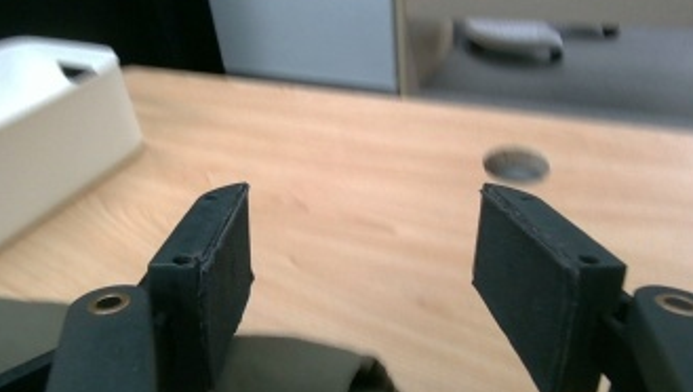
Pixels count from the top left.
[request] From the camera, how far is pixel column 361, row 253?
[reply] 311mm.
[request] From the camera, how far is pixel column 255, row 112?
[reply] 490mm.
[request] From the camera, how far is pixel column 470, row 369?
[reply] 240mm.
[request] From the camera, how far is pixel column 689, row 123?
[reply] 1411mm.
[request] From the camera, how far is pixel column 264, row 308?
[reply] 283mm.
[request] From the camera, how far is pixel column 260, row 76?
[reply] 1933mm.
